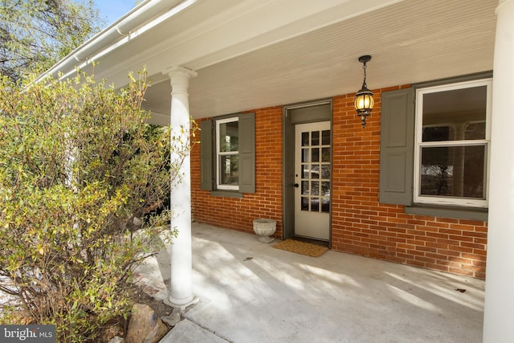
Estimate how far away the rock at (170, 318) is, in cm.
206.6
